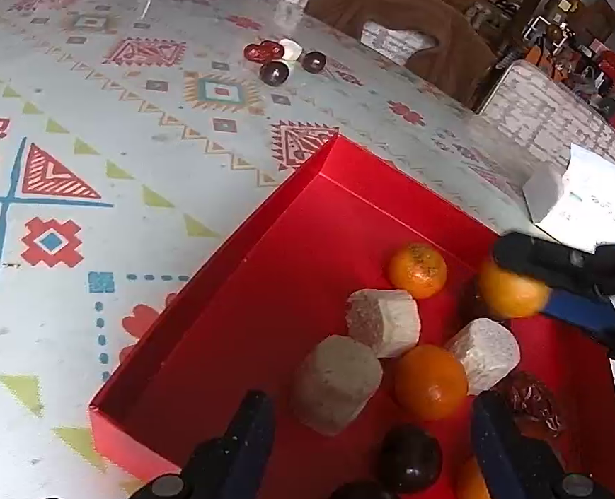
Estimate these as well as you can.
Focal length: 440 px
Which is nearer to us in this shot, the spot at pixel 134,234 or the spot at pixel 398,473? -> the spot at pixel 398,473
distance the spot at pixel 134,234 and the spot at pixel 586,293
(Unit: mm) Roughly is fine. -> 200 millimetres
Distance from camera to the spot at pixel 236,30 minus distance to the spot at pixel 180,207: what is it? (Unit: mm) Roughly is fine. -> 251 millimetres
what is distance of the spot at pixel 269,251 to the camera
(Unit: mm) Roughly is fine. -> 225 millimetres
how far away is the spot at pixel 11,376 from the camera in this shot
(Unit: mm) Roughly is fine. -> 130 millimetres
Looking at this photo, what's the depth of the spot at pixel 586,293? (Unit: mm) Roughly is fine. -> 137 millimetres
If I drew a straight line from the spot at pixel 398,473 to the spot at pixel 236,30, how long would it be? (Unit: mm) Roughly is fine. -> 501 millimetres
